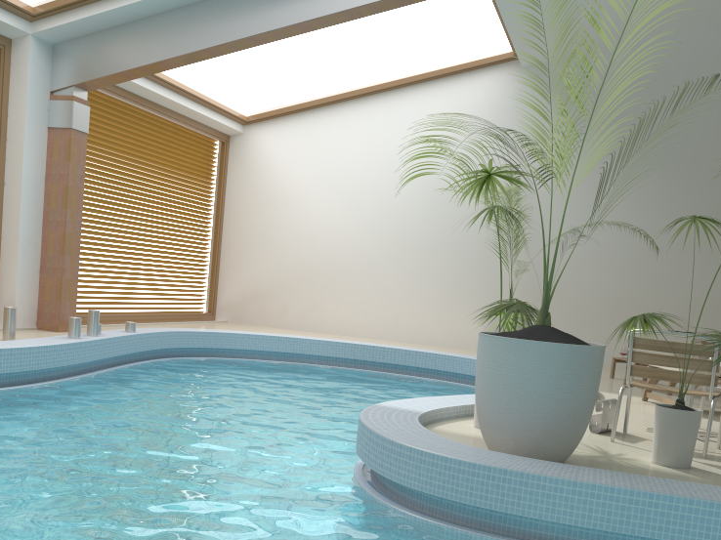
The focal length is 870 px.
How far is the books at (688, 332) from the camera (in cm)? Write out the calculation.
Endpoints: (668, 333), (709, 329)
True size ≈ 28.7 cm
Size in the image = √((709 - 668)² + (333 - 329)²) = 41 px
Depth = focal length · true size / size in the image = 870 · 28.7 / 41 = 609.0 cm
